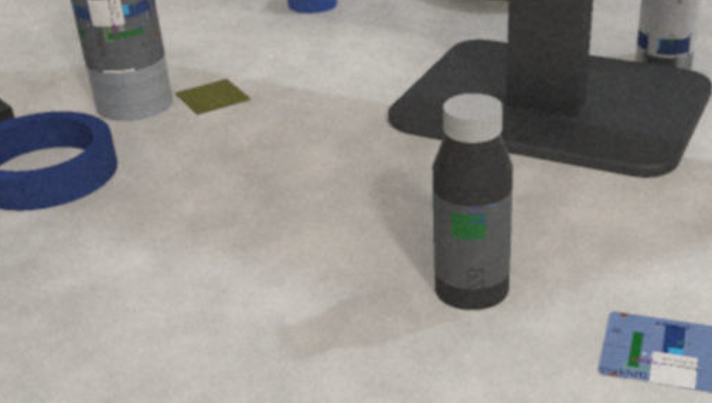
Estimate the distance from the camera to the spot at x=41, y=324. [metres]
0.57 m
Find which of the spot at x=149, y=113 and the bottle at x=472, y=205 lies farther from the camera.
the spot at x=149, y=113
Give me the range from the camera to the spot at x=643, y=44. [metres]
0.80 m
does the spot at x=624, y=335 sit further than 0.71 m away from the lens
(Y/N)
N
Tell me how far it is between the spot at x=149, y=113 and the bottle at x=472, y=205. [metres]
0.35 m
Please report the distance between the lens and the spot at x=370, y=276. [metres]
0.59 m
